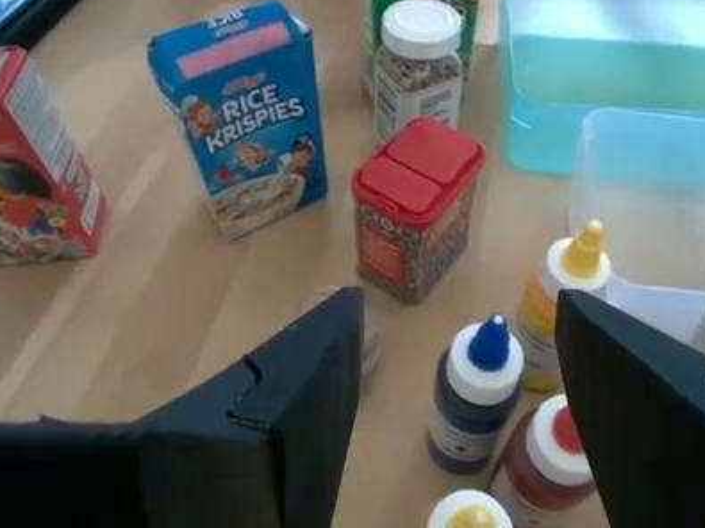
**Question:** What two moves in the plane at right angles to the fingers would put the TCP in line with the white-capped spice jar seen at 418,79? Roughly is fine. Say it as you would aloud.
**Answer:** left: three millimetres; up: thirteen millimetres

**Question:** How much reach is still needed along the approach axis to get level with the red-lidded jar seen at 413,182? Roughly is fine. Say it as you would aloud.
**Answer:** one hundred seventy-seven millimetres

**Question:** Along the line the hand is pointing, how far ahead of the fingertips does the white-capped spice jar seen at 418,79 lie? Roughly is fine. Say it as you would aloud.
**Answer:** two hundred forty-nine millimetres

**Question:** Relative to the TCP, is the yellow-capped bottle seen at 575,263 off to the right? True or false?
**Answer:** true

